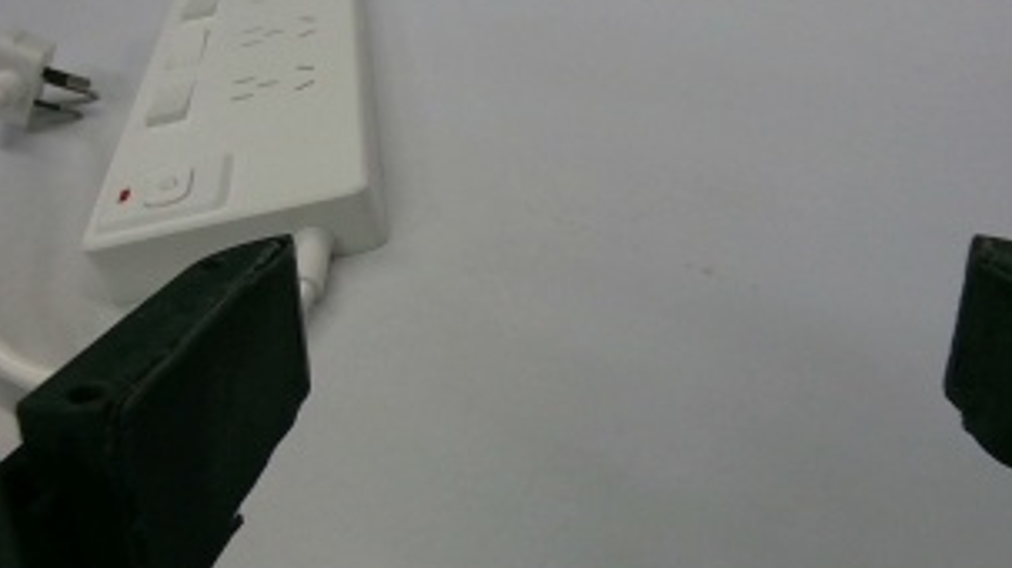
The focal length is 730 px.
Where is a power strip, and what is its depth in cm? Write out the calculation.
Location: (245, 165)
Edge pixels: (118, 143), (368, 102)
Size in pixels = sqrt((368 - 118)^2 + (143 - 102)^2) = 253 px
Real size ≈ 8.8 cm
Depth = focal length * real size / size in pixels = 730 * 8.8 / 253 = 25.4 cm
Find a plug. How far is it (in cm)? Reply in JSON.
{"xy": [21, 71], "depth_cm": 29.1}
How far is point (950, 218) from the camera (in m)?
0.22
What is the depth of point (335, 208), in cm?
22.2
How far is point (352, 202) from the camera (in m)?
0.22
